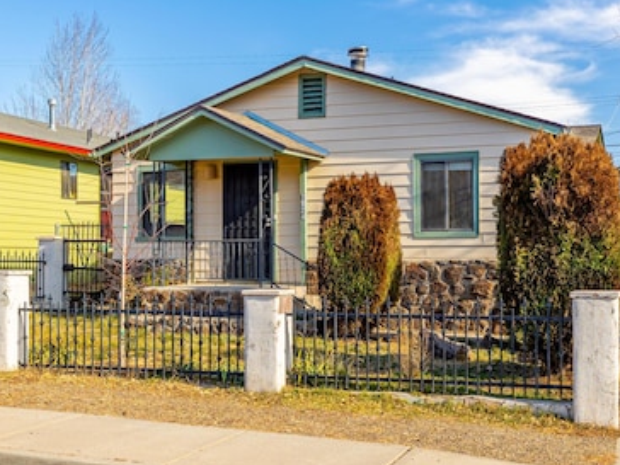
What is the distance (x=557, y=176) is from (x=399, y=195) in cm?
752

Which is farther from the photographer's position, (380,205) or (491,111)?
(491,111)

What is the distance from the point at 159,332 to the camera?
48.5 ft

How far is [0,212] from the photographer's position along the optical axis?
20.5 m

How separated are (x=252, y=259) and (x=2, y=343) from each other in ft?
23.3

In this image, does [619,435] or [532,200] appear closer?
[619,435]

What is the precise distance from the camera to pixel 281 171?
17609 mm

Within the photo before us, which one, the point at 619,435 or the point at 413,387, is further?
the point at 413,387

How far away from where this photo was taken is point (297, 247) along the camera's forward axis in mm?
17308

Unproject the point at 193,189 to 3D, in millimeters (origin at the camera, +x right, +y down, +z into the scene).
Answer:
(-2353, -860, 18032)

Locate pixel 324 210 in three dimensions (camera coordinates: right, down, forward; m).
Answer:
(0.21, -0.33, 13.39)

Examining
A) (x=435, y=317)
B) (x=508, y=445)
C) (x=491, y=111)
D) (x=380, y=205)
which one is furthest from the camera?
(x=491, y=111)

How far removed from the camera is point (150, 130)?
55.5ft

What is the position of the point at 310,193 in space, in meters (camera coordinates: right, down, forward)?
(0.02, -0.77, 17.61)

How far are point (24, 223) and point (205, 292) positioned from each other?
7579 mm

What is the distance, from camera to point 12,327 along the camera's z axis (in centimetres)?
1081

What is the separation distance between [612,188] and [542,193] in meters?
0.75

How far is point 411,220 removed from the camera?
670 inches

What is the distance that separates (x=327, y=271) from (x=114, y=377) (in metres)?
3.91

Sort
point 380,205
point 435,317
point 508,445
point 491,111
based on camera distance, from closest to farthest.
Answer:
point 508,445 < point 435,317 < point 380,205 < point 491,111

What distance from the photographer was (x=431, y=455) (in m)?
7.17

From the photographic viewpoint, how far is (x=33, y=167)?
71.5 ft

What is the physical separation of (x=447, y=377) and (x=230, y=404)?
2.52 m
